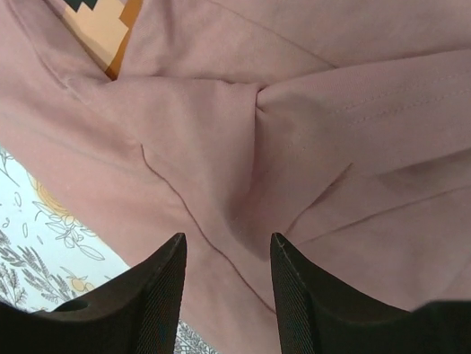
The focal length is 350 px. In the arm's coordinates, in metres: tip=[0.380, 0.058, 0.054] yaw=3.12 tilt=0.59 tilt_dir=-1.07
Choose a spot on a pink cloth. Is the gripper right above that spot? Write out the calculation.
Pink cloth: at (336, 112)
Going straight down, the gripper lands at: (245, 215)
Gap right in the picture ≈ 0.039 m
Gap up in the picture ≈ 0.052 m
Picture right, in the arm's axes = (cos(yaw), sin(yaw)) = (cos(3.12), sin(3.12)) = (-1.000, 0.022)
Picture up, in the arm's axes = (-sin(yaw), cos(yaw)) = (-0.022, -1.000)
Move = gap right × picture right + gap up × picture up = 0.039 × (-1.000, 0.022) + 0.052 × (-0.022, -1.000) = (-0.040, -0.051) m
Target = tip + move = (0.380, 0.058) + (-0.040, -0.051) = (0.340, 0.007) m
Length of the move = √((-0.040)² + (-0.051)²) = 0.065 m
Lined up (within 0.02 m)? 0.065 ≥ 0.02, so no
